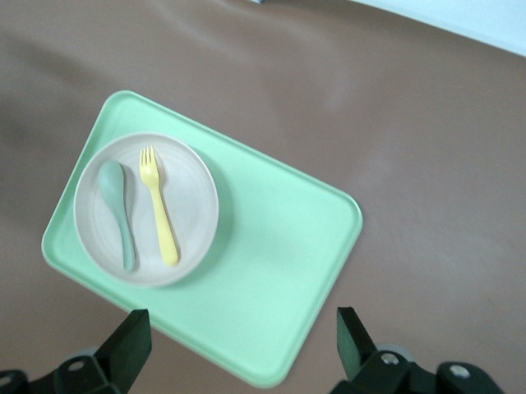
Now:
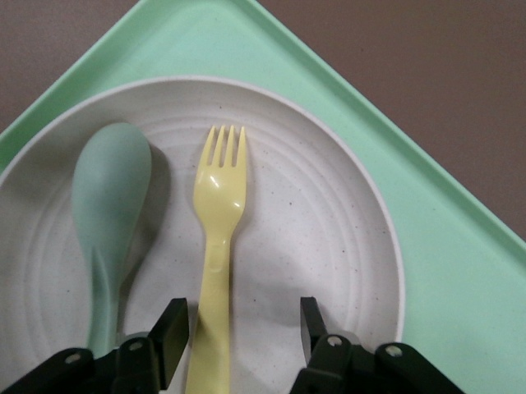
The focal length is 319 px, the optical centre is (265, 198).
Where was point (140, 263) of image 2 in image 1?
[131, 208]
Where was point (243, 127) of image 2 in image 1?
[151, 146]
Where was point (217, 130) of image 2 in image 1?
[142, 150]
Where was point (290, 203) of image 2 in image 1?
[178, 169]
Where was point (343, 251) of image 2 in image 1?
[202, 180]
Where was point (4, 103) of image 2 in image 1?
[66, 165]
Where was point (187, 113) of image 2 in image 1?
[129, 148]
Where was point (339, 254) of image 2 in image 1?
[201, 182]
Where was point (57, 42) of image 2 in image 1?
[77, 135]
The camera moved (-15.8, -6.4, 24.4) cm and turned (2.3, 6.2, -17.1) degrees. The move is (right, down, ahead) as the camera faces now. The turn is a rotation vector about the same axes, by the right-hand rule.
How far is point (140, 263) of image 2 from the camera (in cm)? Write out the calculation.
Same point in image 1: (131, 208)
Lens distortion: small
Without the rotation = (131, 208) rotated by (-2.3, -6.2, 17.1) degrees = (90, 174)
Disparity in y = 174 - 263 = -89 px
Pixels from centre = 174 - 198 = -24 px
Depth = (focal length * move down - pixels from centre * move ahead) / disparity = (319 * (-6.4) - (-24) * 24.4) / (-89) = (-2041.6 - (-585.6)) / (-89) = -1456 / (-89) = 16.4 cm
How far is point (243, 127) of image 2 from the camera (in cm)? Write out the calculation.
Same point in image 1: (151, 146)
Lens distortion: small
Without the rotation = (151, 146) rotated by (-2.3, -6.2, 17.1) degrees = (132, 120)
Disparity in x = 132 - 243 = -111 px
Pixels from centre = 132 - 265 = -133 px
Depth = (focal length * move right - pixels from centre * move ahead) / disparity = (319 * (-15.8) - (-133) * 24.4) / (-111) = (-5040.2 - (-3245.2)) / (-111) = -1795 / (-111) = 16.2 cm
